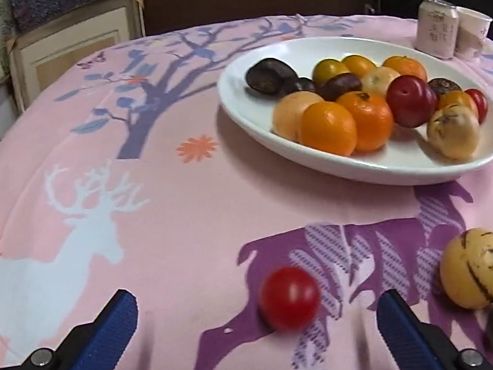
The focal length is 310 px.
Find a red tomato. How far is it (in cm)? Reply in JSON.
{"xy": [289, 299], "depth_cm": 12.6}
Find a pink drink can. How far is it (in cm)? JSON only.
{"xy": [436, 28], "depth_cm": 33.3}
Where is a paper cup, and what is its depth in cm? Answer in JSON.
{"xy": [471, 34], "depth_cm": 33.1}
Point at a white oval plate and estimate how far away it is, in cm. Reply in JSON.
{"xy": [365, 167], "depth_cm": 15.4}
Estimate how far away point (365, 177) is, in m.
0.166
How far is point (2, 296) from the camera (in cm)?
14.8
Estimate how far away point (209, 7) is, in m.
0.921
